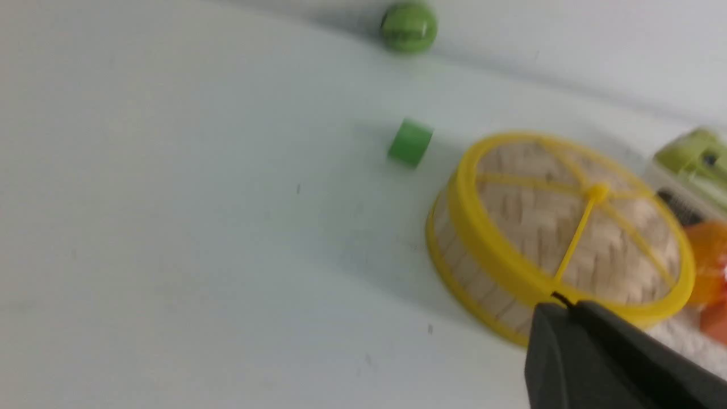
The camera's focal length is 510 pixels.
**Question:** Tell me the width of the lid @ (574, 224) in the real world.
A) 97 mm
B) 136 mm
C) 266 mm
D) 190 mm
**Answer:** D) 190 mm

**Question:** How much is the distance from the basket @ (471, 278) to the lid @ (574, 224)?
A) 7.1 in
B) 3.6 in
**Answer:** B) 3.6 in

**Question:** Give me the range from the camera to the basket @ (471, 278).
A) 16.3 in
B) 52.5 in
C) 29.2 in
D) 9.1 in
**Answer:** A) 16.3 in

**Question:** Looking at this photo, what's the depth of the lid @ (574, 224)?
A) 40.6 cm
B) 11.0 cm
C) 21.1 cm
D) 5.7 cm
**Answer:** A) 40.6 cm

